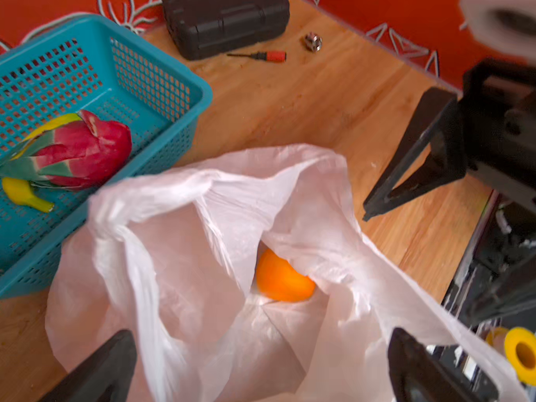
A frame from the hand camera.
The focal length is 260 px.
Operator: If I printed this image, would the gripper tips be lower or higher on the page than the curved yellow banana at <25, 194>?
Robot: The gripper tips are lower in the image.
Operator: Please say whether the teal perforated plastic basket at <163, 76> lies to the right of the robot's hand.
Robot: No
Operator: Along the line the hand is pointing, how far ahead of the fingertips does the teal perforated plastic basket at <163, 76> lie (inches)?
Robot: Approx. 14.3 in.
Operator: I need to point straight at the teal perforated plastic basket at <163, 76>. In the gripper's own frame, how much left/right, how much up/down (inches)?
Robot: Shift 5.5 in left and 2.2 in up.
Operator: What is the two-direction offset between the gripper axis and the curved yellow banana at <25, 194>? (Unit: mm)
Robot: It's 308 mm left and 70 mm down.
